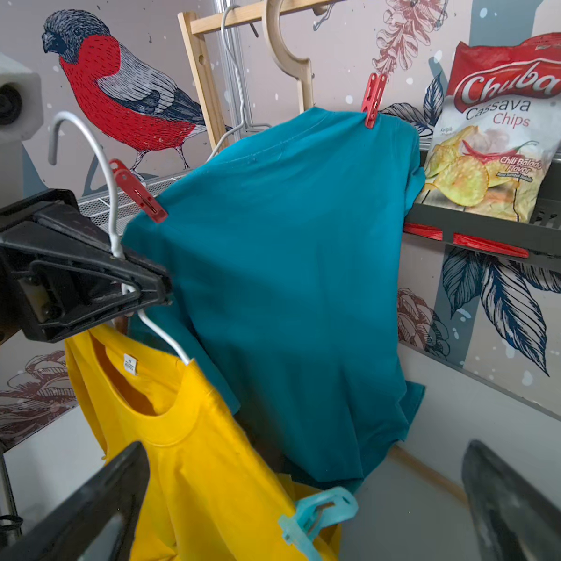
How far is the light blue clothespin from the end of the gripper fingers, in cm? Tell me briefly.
Measured at the fingertips, my distance to the light blue clothespin is 9.2 cm.

